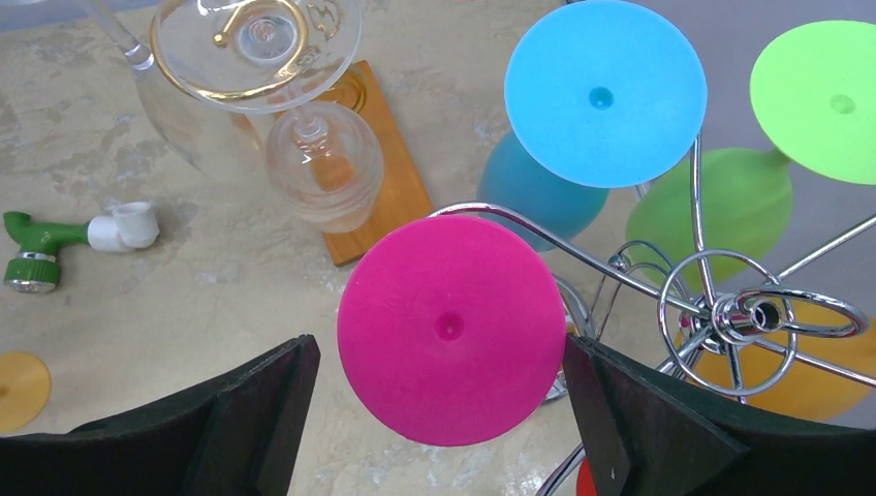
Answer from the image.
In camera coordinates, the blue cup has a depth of 25 cm.
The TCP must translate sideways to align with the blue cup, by 7 cm right.
